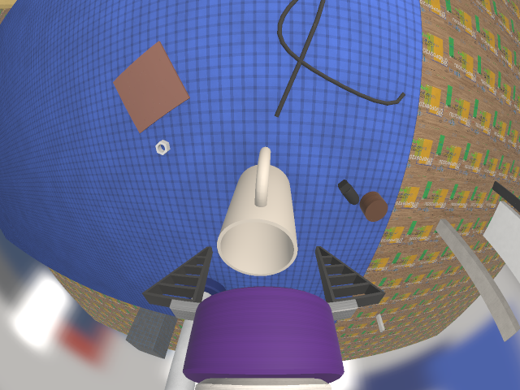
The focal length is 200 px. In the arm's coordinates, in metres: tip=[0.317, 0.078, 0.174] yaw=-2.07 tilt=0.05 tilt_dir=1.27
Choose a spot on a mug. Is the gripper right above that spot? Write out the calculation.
Mug: pixel (259, 239)
Spot straight below the gripper: (269, 172)
Gap right in the image ≈ -0.008 m
Gap up in the image ≈ -0.056 m
Image right, in the arm's axes = (cos(yaw), sin(yaw)) = (cos(-2.07), sin(-2.07)) = (-0.479, -0.878)
Image up, in the arm's axes = (-sin(yaw), cos(yaw)) = (0.878, -0.479)
Move = gap right × image right + gap up × image up = -0.008 × (-0.479, -0.878) + (-0.056) × (0.878, -0.479) = (-0.045, 0.034) m
Target = tip + move = (0.317, 0.078) + (-0.045, 0.034) = (0.272, 0.112) m
Distance to move = √((-0.045)² + 0.034²) = 0.056 m
Lined up (within 0.02 m)? 0.056 ≥ 0.02, so no
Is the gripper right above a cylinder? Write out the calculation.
Cylinder: pixel (373, 206)
Spot straight below the gripper: (269, 172)
Gap right in the image ≈ 0.136 m
Gap up in the image ≈ -0.035 m
Image right, in the arm's axes = (cos(yaw), sin(yaw)) = (cos(-2.07), sin(-2.07)) = (-0.479, -0.878)
Image up, in the arm's axes = (-sin(yaw), cos(yaw)) = (0.878, -0.479)
Move = gap right × image right + gap up × image up = 0.136 × (-0.479, -0.878) + (-0.035) × (0.878, -0.479) = (-0.096, -0.103) m
Target = tip + move = (0.317, 0.078) + (-0.096, -0.103) = (0.221, -0.025) m
Distance to move = √((-0.096)² + (-0.103)²) = 0.141 m
Lined up (within 0.02 m)? 0.141 ≥ 0.02, so no
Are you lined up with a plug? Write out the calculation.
Plug: pixel (348, 192)
Spot straight below the gripper: (269, 172)
Gap right in the image ≈ 0.099 m
Gap up in the image ≈ -0.018 m
Image right, in the arm's axes = (cos(yaw), sin(yaw)) = (cos(-2.07), sin(-2.07)) = (-0.479, -0.878)
Image up, in the arm's axes = (-sin(yaw), cos(yaw)) = (0.878, -0.479)
Move = gap right × image right + gap up × image up = 0.099 × (-0.479, -0.878) + (-0.018) × (0.878, -0.479) = (-0.063, -0.078) m
Target = tip + move = (0.317, 0.078) + (-0.063, -0.078) = (0.254, 0.000) m
Distance to move = √((-0.063)² + (-0.078)²) = 0.100 m
Lined up (within 0.02 m)? 0.100 ≥ 0.02, so no
